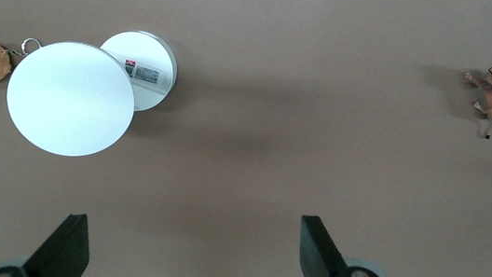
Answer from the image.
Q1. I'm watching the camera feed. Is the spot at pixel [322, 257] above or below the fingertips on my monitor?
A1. below

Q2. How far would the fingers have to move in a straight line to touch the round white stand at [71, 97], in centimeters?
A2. 23.2 cm

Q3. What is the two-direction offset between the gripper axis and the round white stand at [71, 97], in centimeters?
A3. 13.2 cm left, 3.6 cm up

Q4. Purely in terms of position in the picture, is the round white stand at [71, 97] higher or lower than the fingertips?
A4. higher

